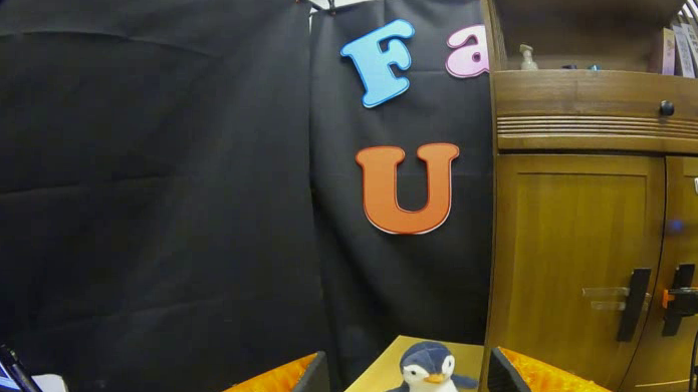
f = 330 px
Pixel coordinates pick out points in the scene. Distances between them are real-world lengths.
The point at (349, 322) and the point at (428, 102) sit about 841 mm from each other.
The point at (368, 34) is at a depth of 970 mm.
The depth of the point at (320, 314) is 914 mm.
